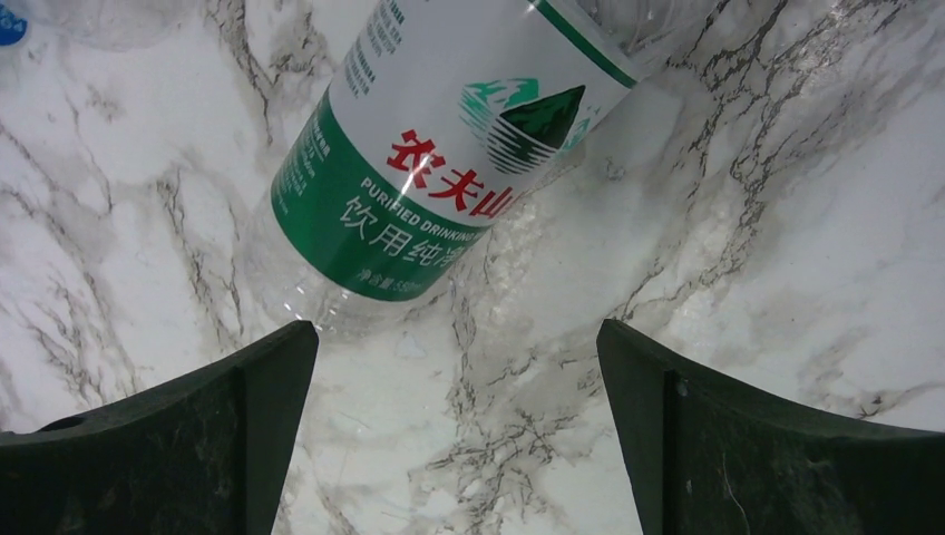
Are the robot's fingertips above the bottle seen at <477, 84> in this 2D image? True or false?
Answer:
False.
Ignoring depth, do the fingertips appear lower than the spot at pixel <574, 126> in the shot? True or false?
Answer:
True.
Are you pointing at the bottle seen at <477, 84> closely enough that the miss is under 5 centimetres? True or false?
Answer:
False.
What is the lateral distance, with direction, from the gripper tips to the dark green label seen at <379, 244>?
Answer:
Left 19 millimetres.
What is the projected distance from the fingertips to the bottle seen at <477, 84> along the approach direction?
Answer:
14 millimetres.
